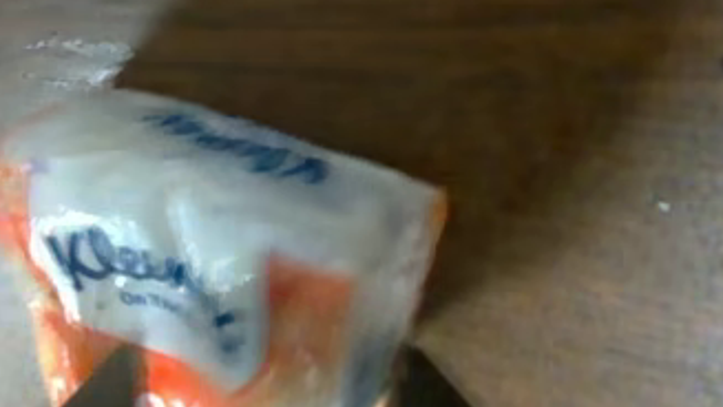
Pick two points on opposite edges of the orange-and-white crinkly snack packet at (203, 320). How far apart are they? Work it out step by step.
Actual span ≈ 5.0 cm
Opposite edges: (35, 282), (391, 364)
Apparent span = √((391 − 35)² + (364 − 282)²) = 365 px
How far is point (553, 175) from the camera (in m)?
0.080
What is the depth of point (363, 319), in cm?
8.3
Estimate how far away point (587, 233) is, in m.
0.082
